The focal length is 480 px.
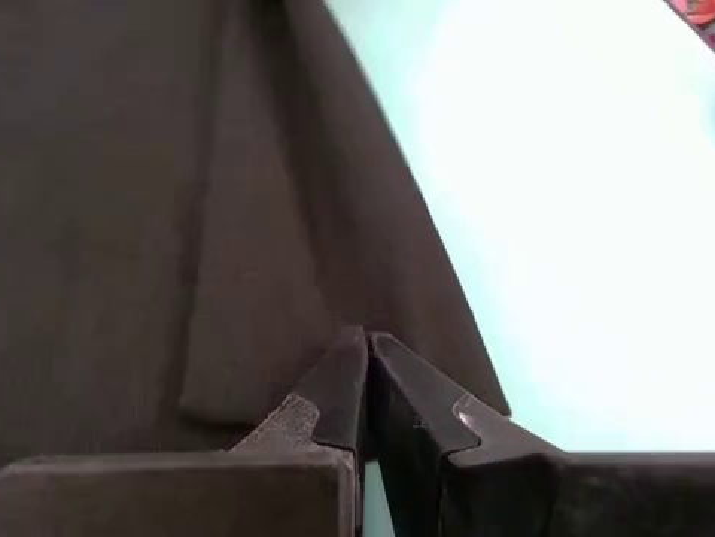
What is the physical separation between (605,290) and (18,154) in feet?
0.679

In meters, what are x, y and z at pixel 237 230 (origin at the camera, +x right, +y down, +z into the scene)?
(-0.038, -0.012, 0.151)

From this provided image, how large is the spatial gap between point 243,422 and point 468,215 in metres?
0.106

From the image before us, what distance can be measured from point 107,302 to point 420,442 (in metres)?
0.105

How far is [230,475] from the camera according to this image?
3.4 centimetres

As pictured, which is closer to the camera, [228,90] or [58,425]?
[58,425]

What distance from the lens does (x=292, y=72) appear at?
0.183 metres

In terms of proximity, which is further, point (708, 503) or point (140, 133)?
point (140, 133)

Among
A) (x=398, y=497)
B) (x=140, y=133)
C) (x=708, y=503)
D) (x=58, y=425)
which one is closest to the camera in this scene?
(x=708, y=503)

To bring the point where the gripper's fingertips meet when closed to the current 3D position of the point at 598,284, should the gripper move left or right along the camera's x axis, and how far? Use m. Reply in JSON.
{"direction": "right", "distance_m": 0.084}

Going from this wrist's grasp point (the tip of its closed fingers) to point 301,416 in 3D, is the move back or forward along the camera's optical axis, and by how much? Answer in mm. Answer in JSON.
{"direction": "back", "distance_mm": 43}

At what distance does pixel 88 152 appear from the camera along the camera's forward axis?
15.7cm

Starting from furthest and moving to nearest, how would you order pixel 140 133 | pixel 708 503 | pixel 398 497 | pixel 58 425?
pixel 140 133, pixel 58 425, pixel 398 497, pixel 708 503

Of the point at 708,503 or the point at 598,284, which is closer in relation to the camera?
the point at 708,503

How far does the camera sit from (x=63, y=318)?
128mm

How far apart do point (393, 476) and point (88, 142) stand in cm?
14.7

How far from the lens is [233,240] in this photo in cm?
14.9

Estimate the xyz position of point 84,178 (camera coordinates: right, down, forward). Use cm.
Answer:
(-9.0, -3.0, 15.2)

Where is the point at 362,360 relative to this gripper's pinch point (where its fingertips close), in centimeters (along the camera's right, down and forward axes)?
(-0.1, -0.3, -2.0)

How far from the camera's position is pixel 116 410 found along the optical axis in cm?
11.9

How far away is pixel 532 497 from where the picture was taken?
40 mm

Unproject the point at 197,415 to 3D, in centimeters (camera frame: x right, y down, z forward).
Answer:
(-4.2, 3.8, 12.2)

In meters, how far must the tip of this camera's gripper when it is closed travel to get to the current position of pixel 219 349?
0.045

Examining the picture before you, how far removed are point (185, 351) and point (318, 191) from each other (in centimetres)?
6.6

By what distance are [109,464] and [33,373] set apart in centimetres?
11.0

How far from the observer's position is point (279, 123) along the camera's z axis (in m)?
0.173

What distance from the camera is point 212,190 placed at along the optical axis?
15.8cm
